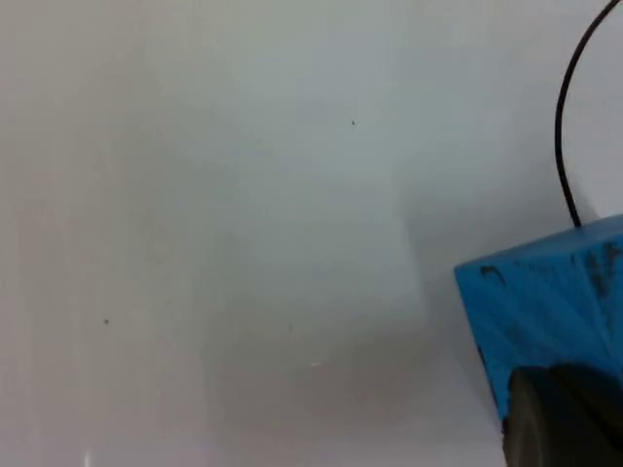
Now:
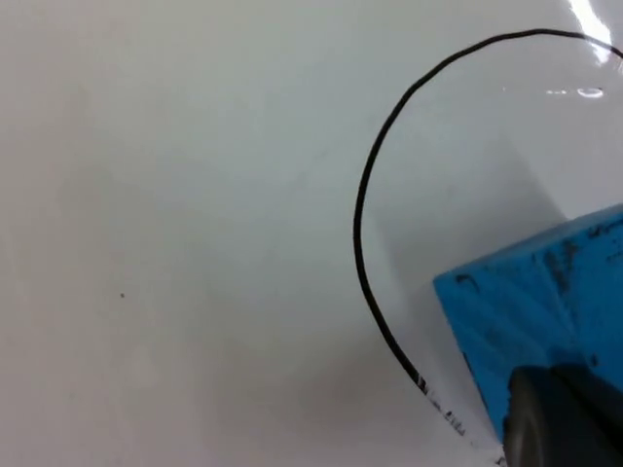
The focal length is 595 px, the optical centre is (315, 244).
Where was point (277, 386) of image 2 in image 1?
[460, 246]
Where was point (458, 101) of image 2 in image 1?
out of view
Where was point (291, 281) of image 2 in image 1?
[483, 156]
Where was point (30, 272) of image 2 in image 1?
[268, 93]
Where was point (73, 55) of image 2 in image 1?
out of view
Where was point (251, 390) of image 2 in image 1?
[438, 243]
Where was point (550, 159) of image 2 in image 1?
out of view
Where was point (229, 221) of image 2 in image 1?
[436, 88]
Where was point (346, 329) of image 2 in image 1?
[524, 210]
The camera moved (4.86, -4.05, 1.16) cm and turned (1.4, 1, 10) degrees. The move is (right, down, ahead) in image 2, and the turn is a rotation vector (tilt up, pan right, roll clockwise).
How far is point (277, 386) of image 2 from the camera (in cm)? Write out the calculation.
In image 1: (460, 246)
Lens distortion: small
With the camera's turn undone = (460, 246) rotated by (-1.4, -1, -10) degrees = (448, 236)
Parallax in x = 448 - 277 = 171 px
Pixels from centre = 448 - 315 = 133 px
Depth = (focal length · move right - pixels from centre · move ahead) / parallax = (595 · 4.86 - 133 · 1.16) / 171 = (2891.7 - 154.28) / 171 = 2737.42 / 171 = 16.0 cm
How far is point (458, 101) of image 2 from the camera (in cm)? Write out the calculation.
In image 1: out of view, so can't triangulate
Estimated depth ≈ 19.6 cm
